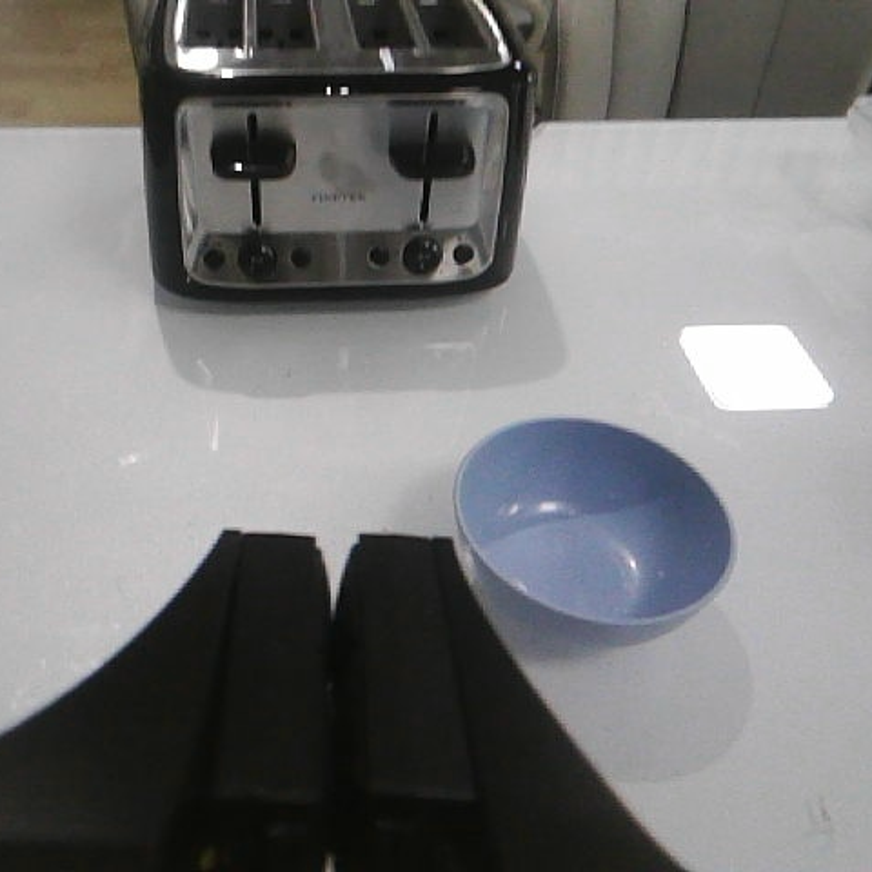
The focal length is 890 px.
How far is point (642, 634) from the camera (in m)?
0.400
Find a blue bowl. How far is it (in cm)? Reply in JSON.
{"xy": [584, 516], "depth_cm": 49.8}
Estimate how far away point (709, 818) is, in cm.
38.3
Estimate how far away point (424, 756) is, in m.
0.075
